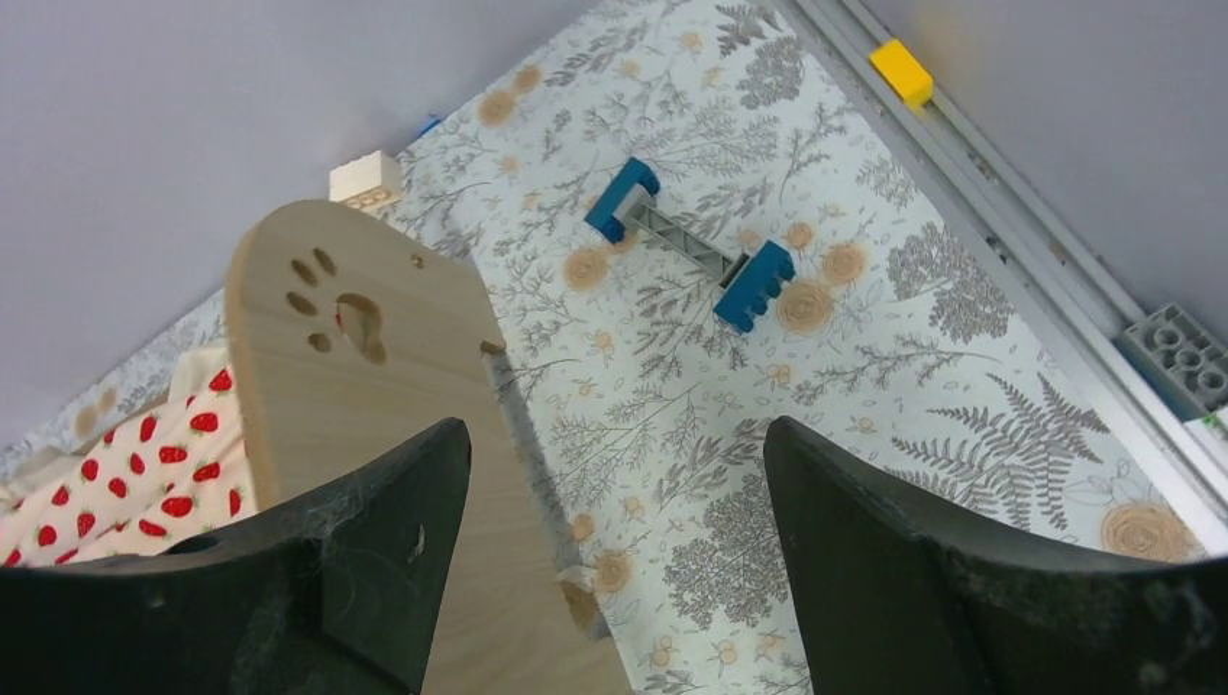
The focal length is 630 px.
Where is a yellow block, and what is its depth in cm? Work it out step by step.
Location: (901, 71)
Edges: (881, 46), (927, 101)
Size in pixels = sqrt((927 - 881)^2 + (101 - 46)^2) = 72 px
Physical size ≈ 5.8 cm
Depth = focal length * physical size / size in pixels = 630 * 5.8 / 72 = 50.8 cm
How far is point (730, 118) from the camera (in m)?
0.507
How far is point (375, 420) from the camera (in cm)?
33.2
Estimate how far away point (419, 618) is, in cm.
11.3
